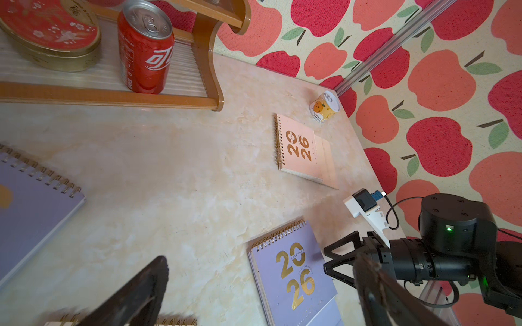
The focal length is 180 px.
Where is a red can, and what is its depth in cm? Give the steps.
Pixel: (145, 38)
Endpoints: (119, 46), (172, 46)
Span in pixels = 172 - 119 = 53 px
Physical span ≈ 6.6 cm
Depth = focal length · physical span / span in pixels = 180 · 6.6 / 53 = 22.4 cm
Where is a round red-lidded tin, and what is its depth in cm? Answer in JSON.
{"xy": [51, 30], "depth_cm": 23.3}
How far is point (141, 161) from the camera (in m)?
0.270
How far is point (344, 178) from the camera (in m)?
0.558
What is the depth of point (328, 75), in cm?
75.0
